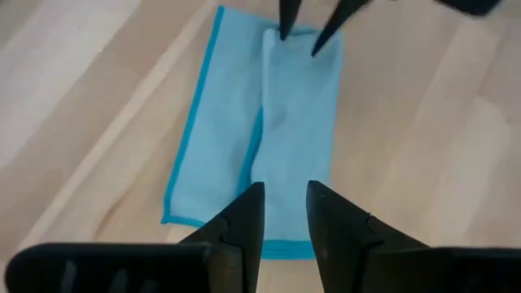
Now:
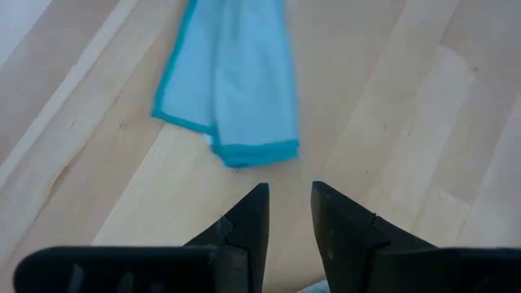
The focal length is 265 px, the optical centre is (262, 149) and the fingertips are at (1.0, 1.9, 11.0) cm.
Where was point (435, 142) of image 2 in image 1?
[474, 192]
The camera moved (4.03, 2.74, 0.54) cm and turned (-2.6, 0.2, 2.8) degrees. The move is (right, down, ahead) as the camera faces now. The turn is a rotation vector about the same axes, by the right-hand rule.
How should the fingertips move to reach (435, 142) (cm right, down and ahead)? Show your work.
Match in image 1: (474, 192)
Lens distortion: small
Corrected for the turn = (474, 192) rotated by (2.6, -0.2, -2.8) degrees = (473, 169)
Disparity in x = 473 - 435 = 38 px
Pixels from centre = 473 - 262 = 211 px
Depth = (focal length × move right - pixels from centre × move ahead) / disparity = (265 × 4.03 - 211 × 0.54) / 38 = (1067.95 - 113.94) / 38 = 954.01 / 38 = 25.1 cm
Right of the camera ≈ 16.6 cm
Down from the camera ≈ -0.7 cm
Offset = (right, down, depth) - fingertips = (16.6, -0.7, 25.1) - (1.0, 1.9, 11.0) = (15.6, -2.6, 14.1) cm
If I closed now, would that point be between the fingertips? no
